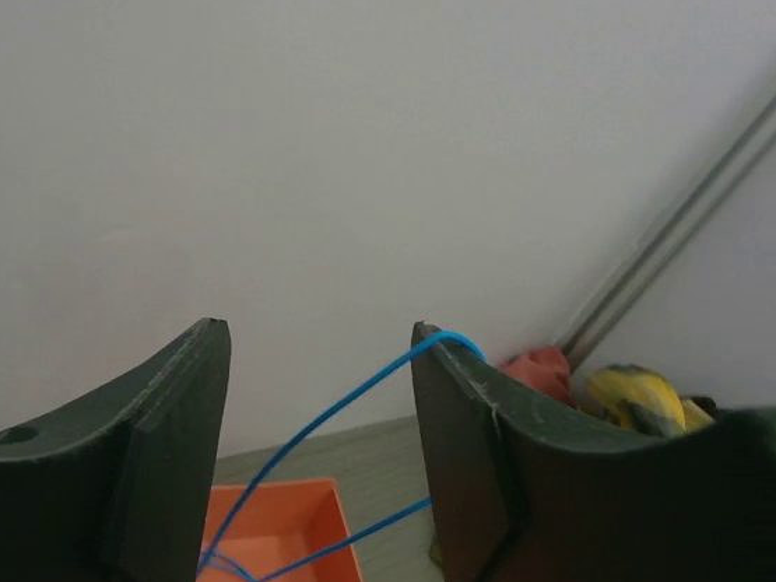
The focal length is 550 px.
How far is the orange tray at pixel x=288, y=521 beyond where the jaws currently end, along the gripper axis?
~3 centimetres
What direction, left or right, puts the gripper in line with the orange tray?
left
